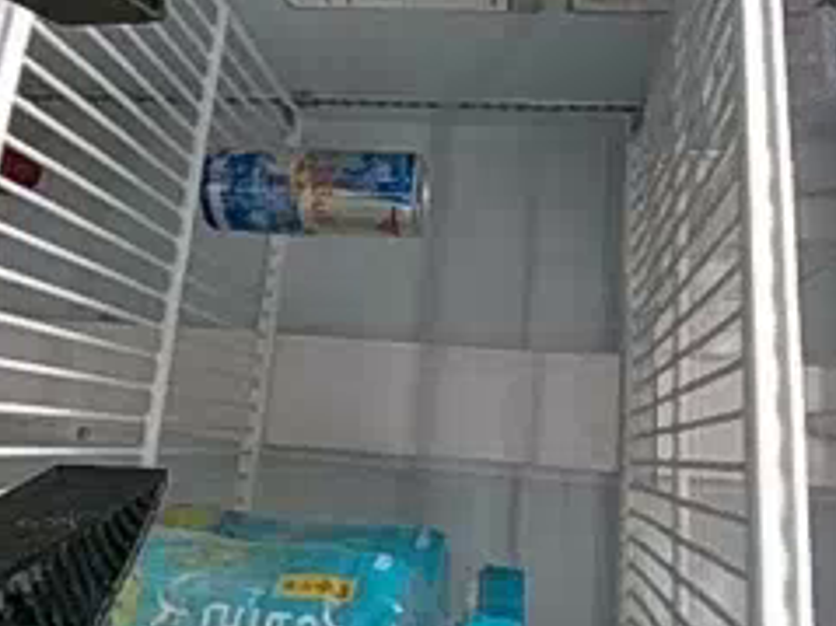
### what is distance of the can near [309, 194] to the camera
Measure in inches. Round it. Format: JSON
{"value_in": 17}

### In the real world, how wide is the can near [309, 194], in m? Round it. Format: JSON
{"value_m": 0.05}

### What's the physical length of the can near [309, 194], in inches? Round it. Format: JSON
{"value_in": 5}

